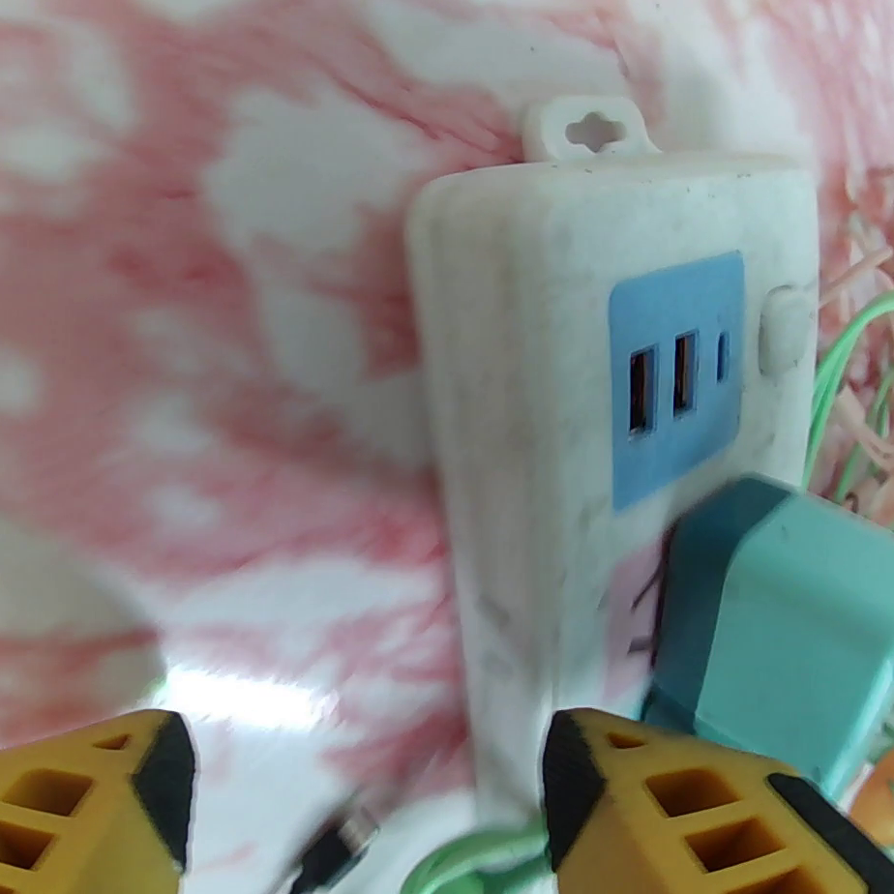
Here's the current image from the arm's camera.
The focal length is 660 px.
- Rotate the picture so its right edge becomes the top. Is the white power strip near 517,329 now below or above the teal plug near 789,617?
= below
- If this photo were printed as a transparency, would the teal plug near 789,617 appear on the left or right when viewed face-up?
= right
